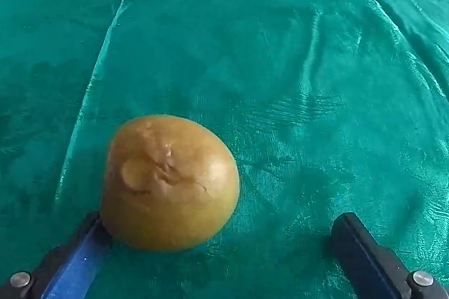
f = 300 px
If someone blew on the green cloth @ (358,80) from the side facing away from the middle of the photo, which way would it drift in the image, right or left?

Left

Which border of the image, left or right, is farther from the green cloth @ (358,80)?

Left

